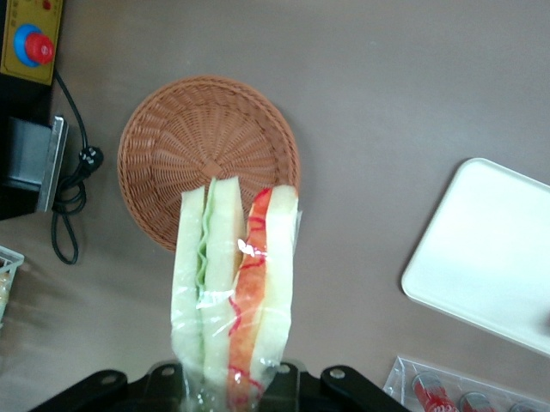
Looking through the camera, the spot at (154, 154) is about 561mm away.
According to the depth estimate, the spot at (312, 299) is 609mm from the camera.
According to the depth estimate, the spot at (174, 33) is 535mm from the camera.
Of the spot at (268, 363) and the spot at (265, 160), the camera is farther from the spot at (265, 160).
